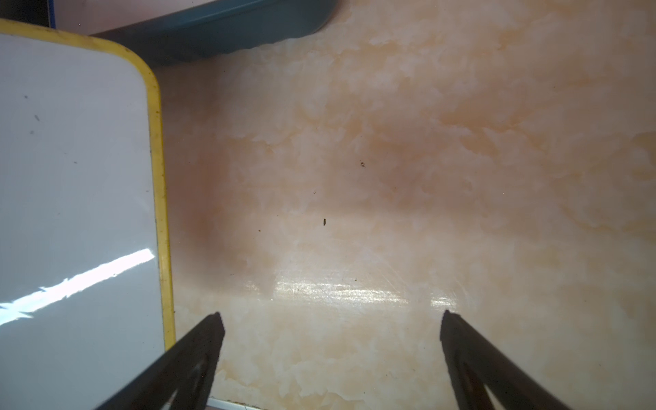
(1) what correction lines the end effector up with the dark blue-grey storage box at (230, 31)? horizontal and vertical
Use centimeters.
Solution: Left by 8.2 cm, up by 12.0 cm.
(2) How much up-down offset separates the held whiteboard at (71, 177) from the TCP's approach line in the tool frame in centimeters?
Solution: Up by 4.7 cm.
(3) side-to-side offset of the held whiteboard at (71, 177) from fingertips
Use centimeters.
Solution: Left by 12.8 cm.
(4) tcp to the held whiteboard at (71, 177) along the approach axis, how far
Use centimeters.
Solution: 4.2 cm.
